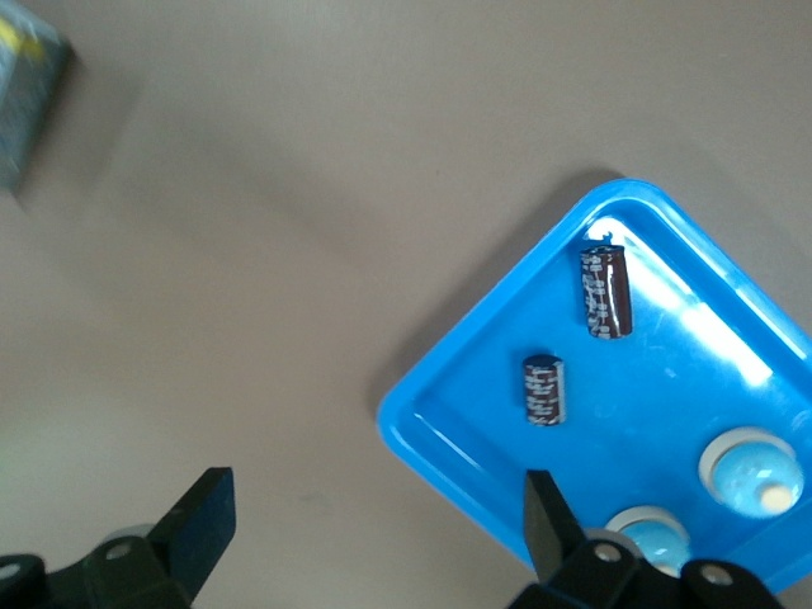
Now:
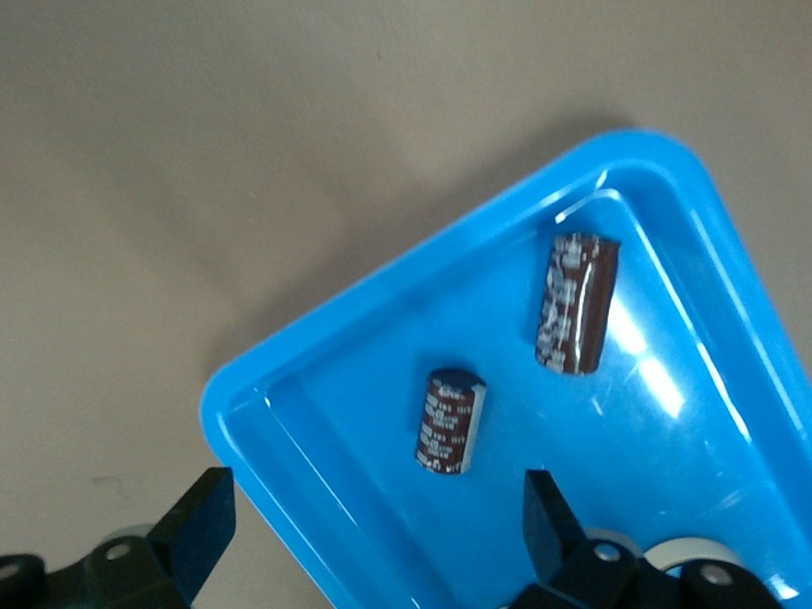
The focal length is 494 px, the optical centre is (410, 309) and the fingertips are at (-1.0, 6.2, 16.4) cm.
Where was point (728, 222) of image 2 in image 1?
[690, 221]
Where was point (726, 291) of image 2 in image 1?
[704, 262]
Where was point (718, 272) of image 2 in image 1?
[694, 251]
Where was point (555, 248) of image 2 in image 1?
[583, 261]
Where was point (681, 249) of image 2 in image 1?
[666, 241]
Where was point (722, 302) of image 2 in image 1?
[702, 269]
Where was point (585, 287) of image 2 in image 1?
[609, 281]
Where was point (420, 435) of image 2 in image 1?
[526, 404]
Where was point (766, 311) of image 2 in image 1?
[736, 271]
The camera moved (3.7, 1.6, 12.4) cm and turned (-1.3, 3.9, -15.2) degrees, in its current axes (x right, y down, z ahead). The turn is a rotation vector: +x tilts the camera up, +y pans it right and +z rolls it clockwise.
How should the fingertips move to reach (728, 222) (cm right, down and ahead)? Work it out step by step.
In image 1: (690, 221)
Lens distortion: small
With the camera's turn undone = (690, 221) rotated by (1.3, -3.9, 15.2) degrees = (662, 283)
Disparity in x = 662 - 728 = -66 px
Pixels from centre = 662 - 410 = 252 px
Depth = (focal length × move right - pixels from centre × move ahead) / disparity = (494 × 3.7 - 252 × 12.4) / (-66) = (1827.8 - 3124.8) / (-66) = -1297 / (-66) = 19.7 cm
Right of the camera ≈ 12.9 cm
Down from the camera ≈ -3.5 cm
From the fingertips = (right, down, depth) - fingertips = (12.9, -3.5, 19.7) - (-1.0, 6.2, 16.4) = (13.9, -9.7, 3.3) cm
Would the fingertips close on that exact spot? no
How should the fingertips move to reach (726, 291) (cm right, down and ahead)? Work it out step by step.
In image 1: (704, 262)
Lens distortion: small
With the camera's turn undone = (704, 262) rotated by (1.3, -3.9, 15.2) degrees = (664, 324)
Disparity in x = 664 - 726 = -62 px
Pixels from centre = 664 - 410 = 254 px
Depth = (focal length × move right - pixels from centre × move ahead) / disparity = (494 × 3.7 - 254 × 12.4) / (-62) = (1827.8 - 3149.6) / (-62) = -1321.8 / (-62) = 21.3 cm
Right of the camera ≈ 13.8 cm
Down from the camera ≈ -0.8 cm
From the fingertips = (right, down, depth) - fingertips = (13.8, -0.8, 21.3) - (-1.0, 6.2, 16.4) = (14.8, -7.0, 4.9) cm
Would the fingertips close on that exact spot? no
